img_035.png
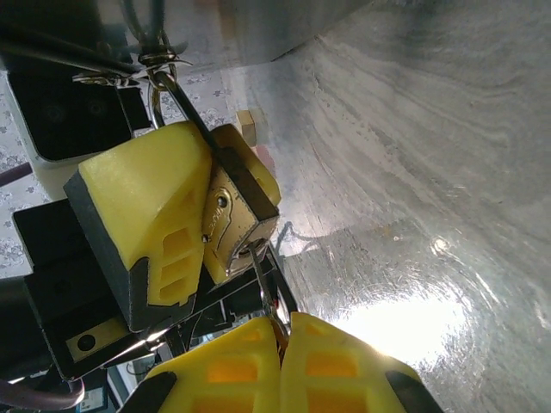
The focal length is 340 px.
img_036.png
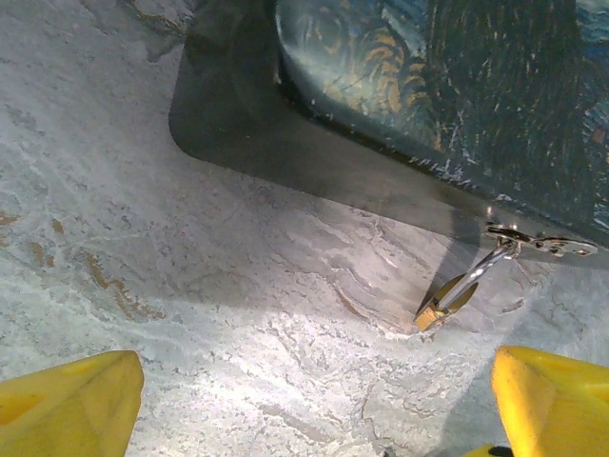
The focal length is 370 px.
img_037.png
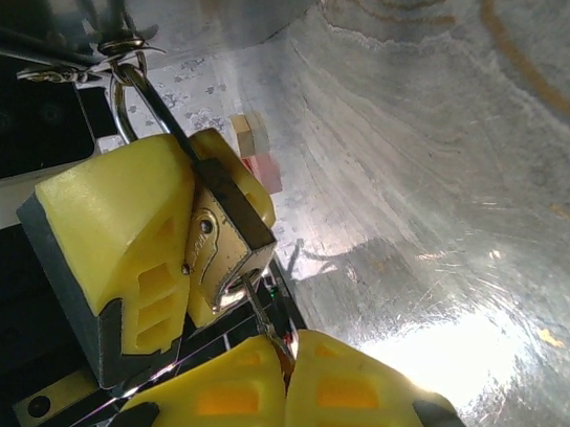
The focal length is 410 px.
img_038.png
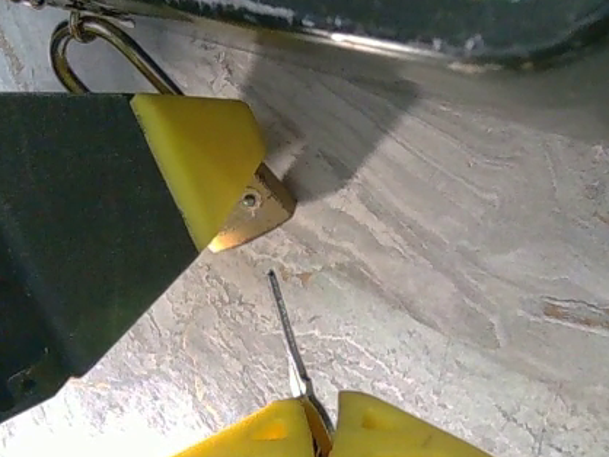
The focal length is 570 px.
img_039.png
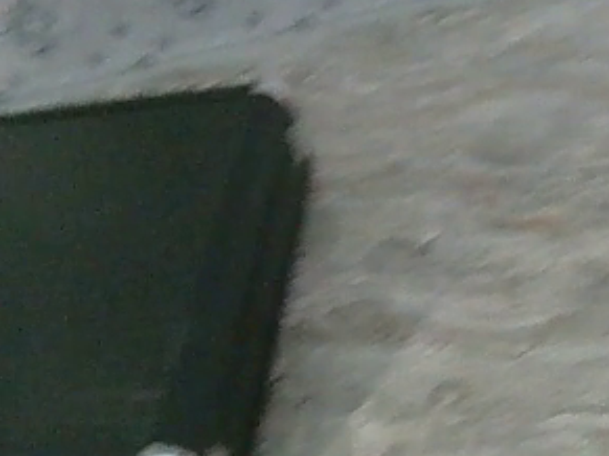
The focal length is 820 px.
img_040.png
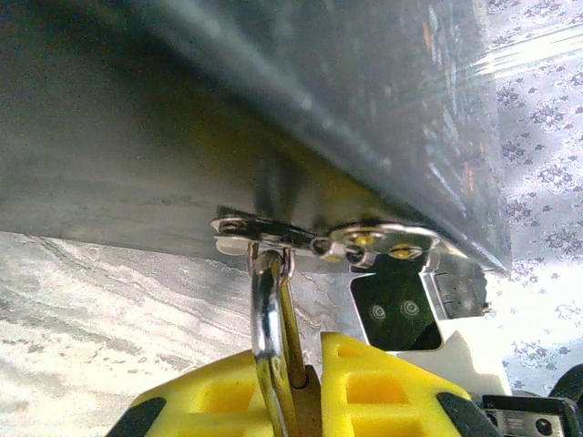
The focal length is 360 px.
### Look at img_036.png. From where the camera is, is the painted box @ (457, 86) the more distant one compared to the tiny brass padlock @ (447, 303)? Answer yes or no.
No

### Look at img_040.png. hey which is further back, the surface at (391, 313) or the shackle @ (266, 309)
surface at (391, 313)

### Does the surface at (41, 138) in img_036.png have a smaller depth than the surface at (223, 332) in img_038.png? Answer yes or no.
Yes

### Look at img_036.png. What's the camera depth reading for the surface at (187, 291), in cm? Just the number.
13.7

